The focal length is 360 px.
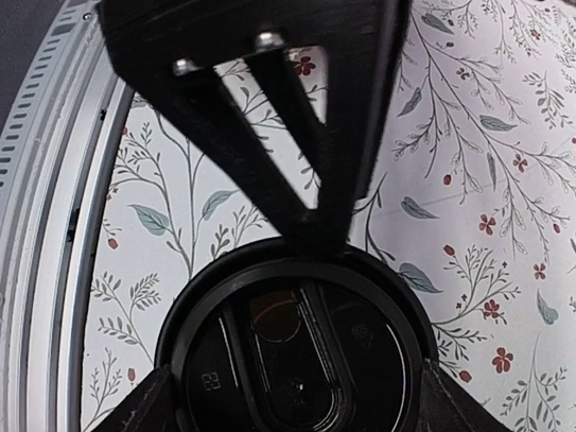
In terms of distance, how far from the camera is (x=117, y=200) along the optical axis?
9.22 inches

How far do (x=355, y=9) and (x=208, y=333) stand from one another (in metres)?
0.085

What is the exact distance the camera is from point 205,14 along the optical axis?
5.9 centimetres

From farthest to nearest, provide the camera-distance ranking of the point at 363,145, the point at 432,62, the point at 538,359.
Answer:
the point at 432,62 > the point at 538,359 > the point at 363,145

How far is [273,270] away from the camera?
10.0 cm

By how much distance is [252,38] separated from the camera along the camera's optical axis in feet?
0.196

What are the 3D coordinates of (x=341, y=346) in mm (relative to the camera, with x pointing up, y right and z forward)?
(-36, 15, 95)

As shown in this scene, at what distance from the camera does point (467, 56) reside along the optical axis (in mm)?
265

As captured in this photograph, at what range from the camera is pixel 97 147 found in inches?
9.74

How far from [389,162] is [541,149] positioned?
0.447ft

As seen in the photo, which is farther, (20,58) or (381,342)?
(20,58)

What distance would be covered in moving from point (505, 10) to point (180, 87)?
1.226ft

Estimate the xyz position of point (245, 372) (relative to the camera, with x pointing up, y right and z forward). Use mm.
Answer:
(-42, -11, 91)

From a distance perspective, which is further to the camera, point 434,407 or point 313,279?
point 313,279

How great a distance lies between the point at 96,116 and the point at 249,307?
0.776 ft

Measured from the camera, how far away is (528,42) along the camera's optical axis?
0.272m

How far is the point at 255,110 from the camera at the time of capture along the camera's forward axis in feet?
0.824

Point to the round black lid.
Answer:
(295,357)
